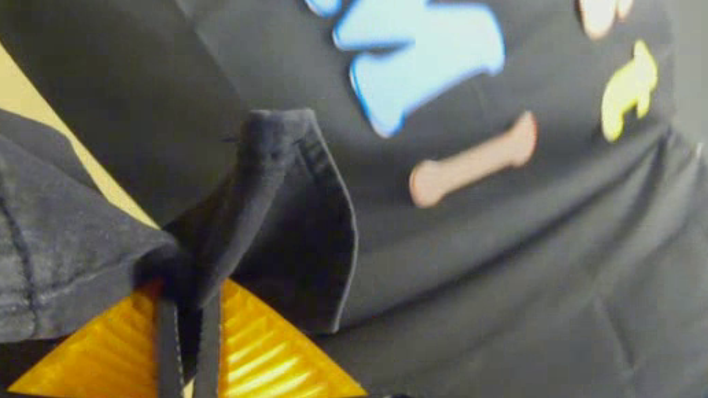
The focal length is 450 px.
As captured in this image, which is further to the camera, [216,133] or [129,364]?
[216,133]

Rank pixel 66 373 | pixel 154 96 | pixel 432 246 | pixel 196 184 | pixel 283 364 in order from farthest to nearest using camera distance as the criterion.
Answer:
pixel 432 246 > pixel 196 184 > pixel 154 96 > pixel 283 364 > pixel 66 373

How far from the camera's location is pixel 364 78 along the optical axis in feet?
2.529

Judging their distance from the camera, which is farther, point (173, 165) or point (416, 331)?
point (416, 331)

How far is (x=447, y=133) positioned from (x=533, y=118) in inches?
8.86

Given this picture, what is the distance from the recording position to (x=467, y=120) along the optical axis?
895 millimetres

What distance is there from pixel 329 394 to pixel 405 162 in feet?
2.773

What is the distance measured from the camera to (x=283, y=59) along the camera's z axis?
27.62 inches

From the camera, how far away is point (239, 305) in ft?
0.390

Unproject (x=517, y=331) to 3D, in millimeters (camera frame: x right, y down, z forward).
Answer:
(403, 360, 942)

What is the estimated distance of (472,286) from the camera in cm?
101.8

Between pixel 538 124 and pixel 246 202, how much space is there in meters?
0.978

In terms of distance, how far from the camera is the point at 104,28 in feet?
1.857

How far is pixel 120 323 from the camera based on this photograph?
9.7cm

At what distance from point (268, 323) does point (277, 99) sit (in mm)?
684

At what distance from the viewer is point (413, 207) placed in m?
0.989

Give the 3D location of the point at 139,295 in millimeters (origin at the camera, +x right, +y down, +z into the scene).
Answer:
(-57, 34, 111)

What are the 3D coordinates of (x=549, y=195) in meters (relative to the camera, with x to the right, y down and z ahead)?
(0.516, 0.022, 1.076)

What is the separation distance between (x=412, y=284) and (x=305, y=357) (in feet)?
3.173

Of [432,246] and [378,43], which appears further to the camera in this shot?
[432,246]

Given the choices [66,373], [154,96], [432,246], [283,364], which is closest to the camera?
[66,373]

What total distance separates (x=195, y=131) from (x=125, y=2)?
28.9 centimetres

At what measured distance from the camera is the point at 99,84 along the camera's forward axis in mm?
623
